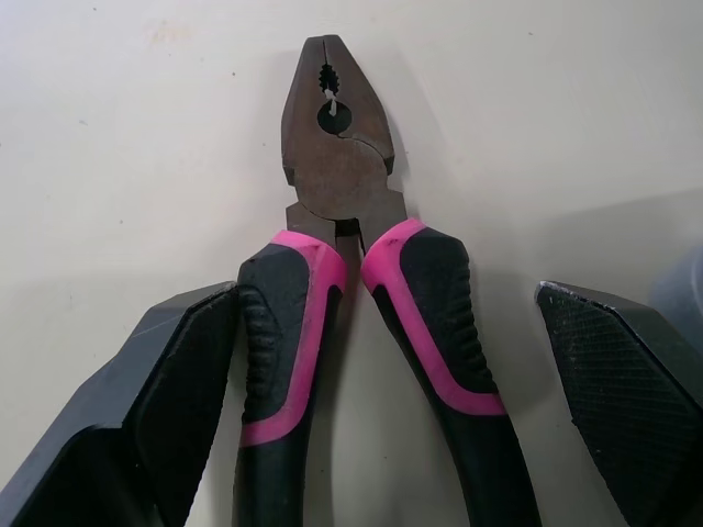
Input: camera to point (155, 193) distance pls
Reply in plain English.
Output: Point (155, 193) sits 11.4 cm from the camera.
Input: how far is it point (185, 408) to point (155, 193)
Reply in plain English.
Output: From point (185, 408) to point (155, 193) it is 6.6 cm.
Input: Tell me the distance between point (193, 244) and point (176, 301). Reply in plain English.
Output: Point (193, 244) and point (176, 301) sit about 3.3 cm from each other.
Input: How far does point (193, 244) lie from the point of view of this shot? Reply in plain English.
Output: The estimated depth of point (193, 244) from the camera is 10.9 cm.
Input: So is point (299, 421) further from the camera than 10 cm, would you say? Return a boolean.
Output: false
